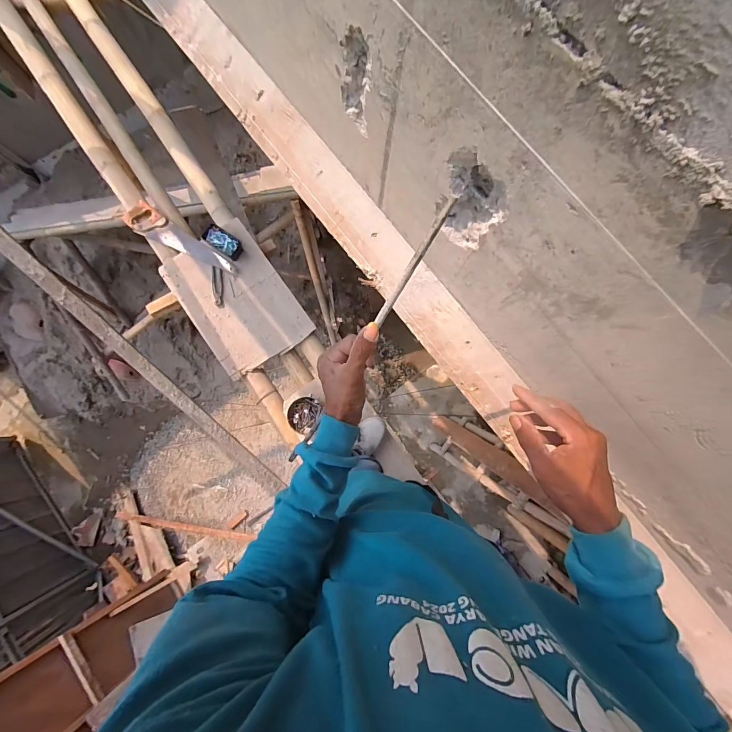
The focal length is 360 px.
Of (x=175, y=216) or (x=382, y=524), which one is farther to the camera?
(x=175, y=216)

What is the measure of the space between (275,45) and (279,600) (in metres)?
0.810

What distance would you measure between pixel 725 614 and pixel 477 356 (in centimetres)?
53.7

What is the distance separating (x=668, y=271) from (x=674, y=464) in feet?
0.868

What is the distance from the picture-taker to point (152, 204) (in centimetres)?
142.5

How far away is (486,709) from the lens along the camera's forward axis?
0.604ft

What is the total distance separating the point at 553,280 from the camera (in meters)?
0.406

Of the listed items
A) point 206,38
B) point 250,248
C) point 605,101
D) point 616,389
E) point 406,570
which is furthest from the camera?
point 250,248

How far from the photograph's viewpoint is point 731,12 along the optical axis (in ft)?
0.608

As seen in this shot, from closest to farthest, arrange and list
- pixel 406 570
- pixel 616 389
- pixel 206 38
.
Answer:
pixel 406 570 < pixel 616 389 < pixel 206 38

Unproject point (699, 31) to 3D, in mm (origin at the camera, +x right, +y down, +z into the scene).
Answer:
(187, -188, 199)

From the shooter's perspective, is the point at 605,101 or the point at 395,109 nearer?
the point at 605,101

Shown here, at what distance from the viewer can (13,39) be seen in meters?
1.396

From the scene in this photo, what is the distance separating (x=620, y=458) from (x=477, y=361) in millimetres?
254

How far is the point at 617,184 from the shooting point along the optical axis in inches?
11.15

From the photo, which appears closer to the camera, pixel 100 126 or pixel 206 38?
pixel 206 38

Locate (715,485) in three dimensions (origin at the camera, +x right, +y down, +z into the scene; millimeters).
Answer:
(388, 132, 394)

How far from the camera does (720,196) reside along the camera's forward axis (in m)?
0.230

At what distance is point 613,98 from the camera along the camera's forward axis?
25.1 cm

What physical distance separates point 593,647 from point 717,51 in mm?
431

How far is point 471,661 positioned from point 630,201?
0.349 m

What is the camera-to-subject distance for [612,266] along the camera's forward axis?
331mm

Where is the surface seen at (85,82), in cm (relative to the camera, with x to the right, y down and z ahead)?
(-112.8, -114.1, 142.8)
